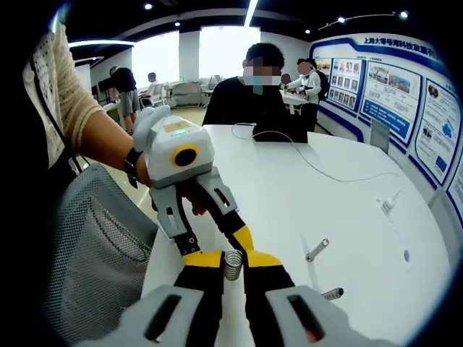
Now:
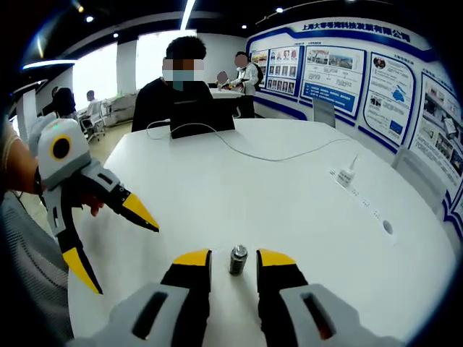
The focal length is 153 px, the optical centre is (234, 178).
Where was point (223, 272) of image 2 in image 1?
[301, 257]
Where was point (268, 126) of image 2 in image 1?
[335, 145]
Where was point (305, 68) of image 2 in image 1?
[366, 84]
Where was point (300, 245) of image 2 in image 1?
[348, 249]
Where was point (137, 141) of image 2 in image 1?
[221, 136]
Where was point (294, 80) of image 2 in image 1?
[355, 94]
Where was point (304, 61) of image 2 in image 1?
[366, 76]
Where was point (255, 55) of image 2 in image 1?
[318, 61]
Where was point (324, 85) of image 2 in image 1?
[383, 105]
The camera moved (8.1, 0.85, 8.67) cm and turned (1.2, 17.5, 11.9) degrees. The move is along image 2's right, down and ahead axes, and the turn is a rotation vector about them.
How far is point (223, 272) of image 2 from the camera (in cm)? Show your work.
Match in image 1: (301, 257)
Lens distortion: too large to triangulate
Depth ≈ 15.3 cm
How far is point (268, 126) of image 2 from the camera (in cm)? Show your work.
Match in image 1: (335, 145)
Lens distortion: too large to triangulate
Depth ≈ 61.3 cm
